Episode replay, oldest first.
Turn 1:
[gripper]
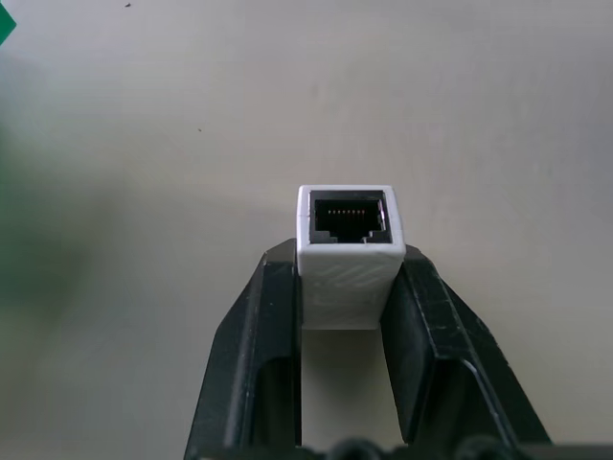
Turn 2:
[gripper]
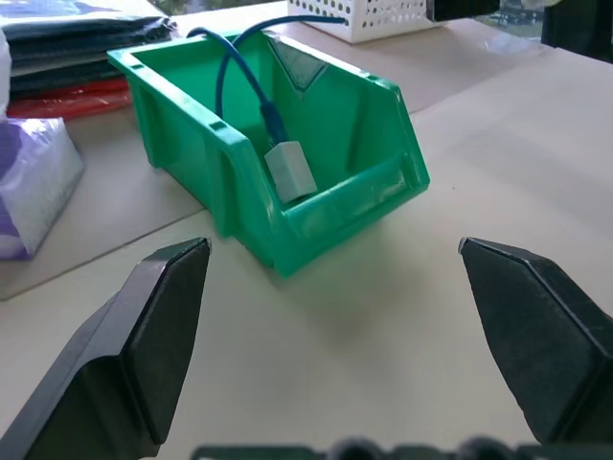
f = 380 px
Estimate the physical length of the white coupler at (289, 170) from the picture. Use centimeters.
~3.8 centimeters

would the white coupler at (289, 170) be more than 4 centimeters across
No

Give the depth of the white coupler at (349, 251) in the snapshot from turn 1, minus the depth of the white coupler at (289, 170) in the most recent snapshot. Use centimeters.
-17.4 centimeters

